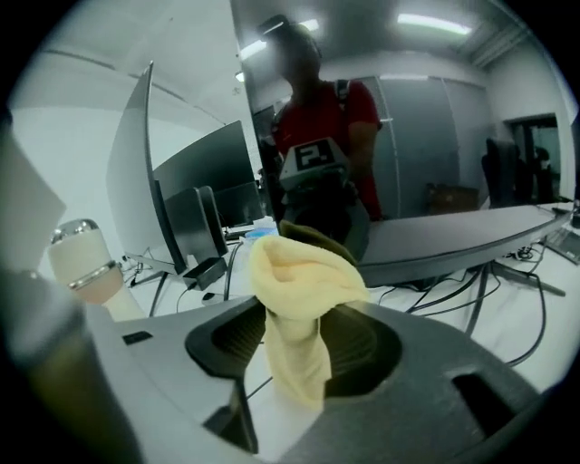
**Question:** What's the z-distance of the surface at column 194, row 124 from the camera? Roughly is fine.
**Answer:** Roughly 202 centimetres.

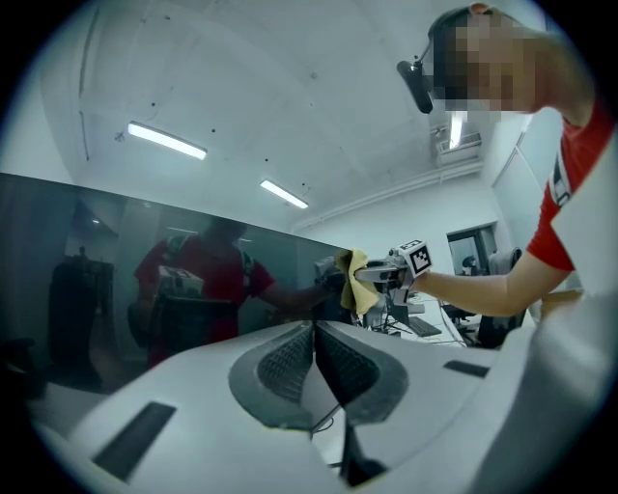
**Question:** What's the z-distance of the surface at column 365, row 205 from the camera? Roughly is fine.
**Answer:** Roughly 338 centimetres.

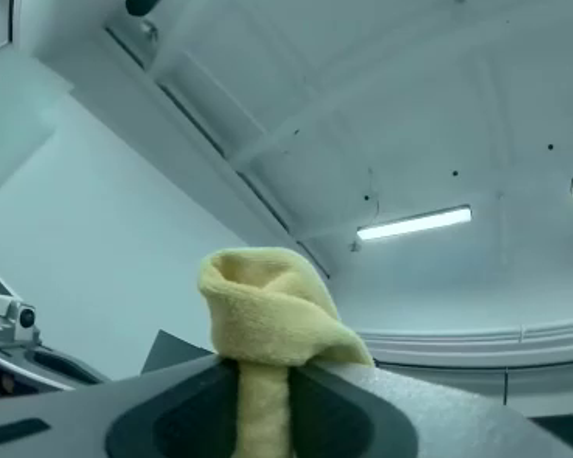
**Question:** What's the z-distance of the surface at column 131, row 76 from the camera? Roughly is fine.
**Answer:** Roughly 226 centimetres.

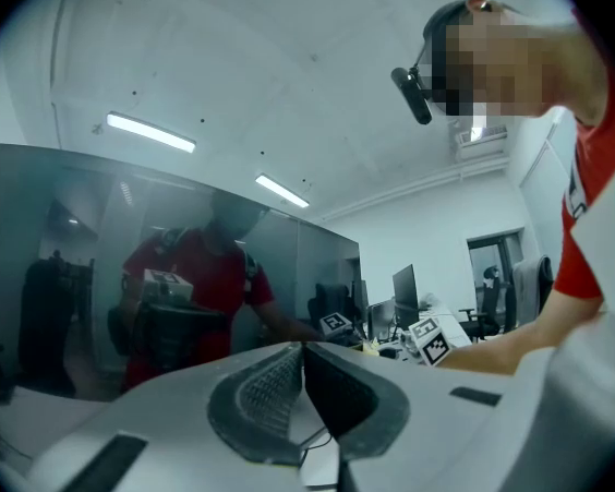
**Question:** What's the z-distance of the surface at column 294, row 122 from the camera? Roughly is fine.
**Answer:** Roughly 218 centimetres.

